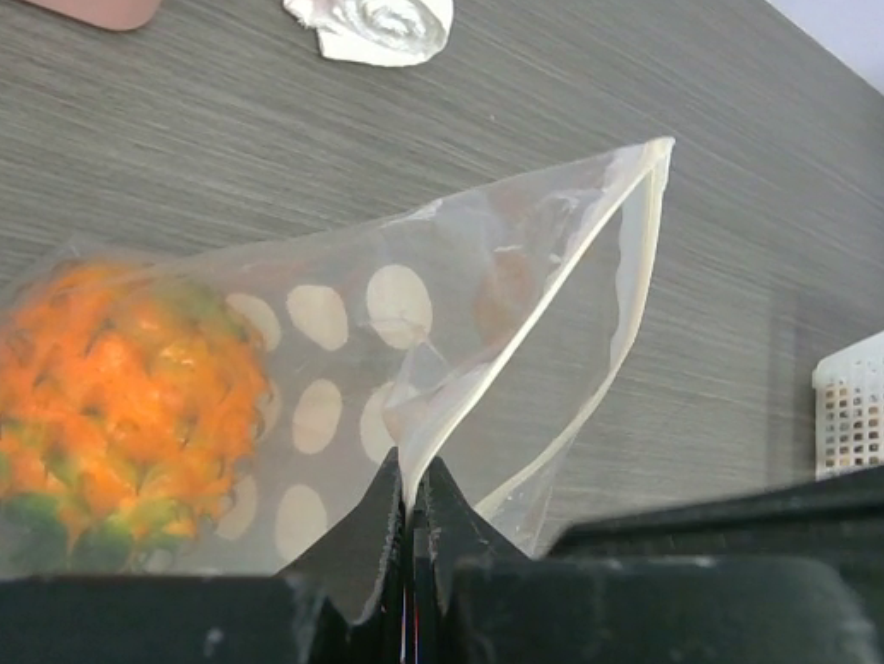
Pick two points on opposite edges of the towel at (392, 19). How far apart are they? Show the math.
Physical size ≈ 8.5 cm
Endpoints: (300, 19), (452, 19)
Size in the image = 452 − 300 = 152 px
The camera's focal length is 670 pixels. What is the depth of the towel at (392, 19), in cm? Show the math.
Distance = focal length × physical size ÷ size in the image = 670 × 8.5 ÷ 152 = 37.5 cm
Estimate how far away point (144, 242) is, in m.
0.316
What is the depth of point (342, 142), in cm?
38.1
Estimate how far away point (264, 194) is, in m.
0.352
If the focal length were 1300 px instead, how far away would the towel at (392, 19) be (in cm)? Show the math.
Distance = focal length × physical size ÷ size in the image = 1300 × 8.5 ÷ 152 = 72.7 cm
